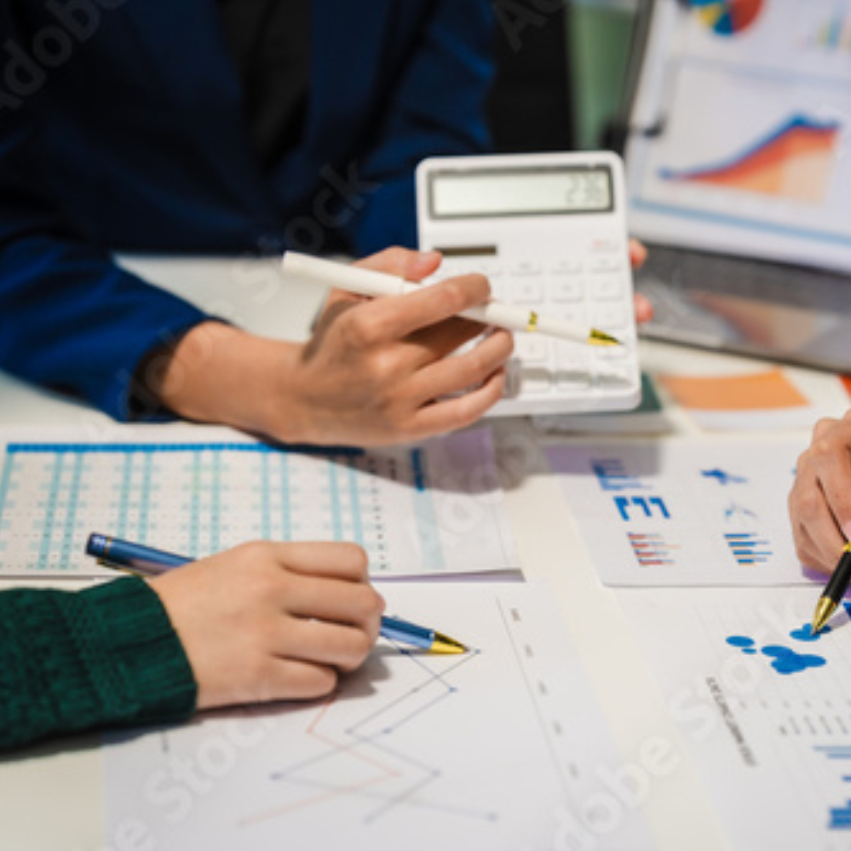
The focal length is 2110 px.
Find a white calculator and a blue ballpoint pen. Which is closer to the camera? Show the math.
White calculator: at (543, 267), depth ≈ 90.5 cm
Blue ballpoint pen: at (169, 560), depth ≈ 77.3 cm
Comparison: 77.3 < 90.5
Answer: blue ballpoint pen
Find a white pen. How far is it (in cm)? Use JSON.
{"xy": [405, 287], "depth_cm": 84.8}
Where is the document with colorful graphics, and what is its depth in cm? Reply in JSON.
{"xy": [752, 527], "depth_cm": 86.0}
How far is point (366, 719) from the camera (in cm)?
73.2
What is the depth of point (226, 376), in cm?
88.6
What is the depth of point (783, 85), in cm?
107.0
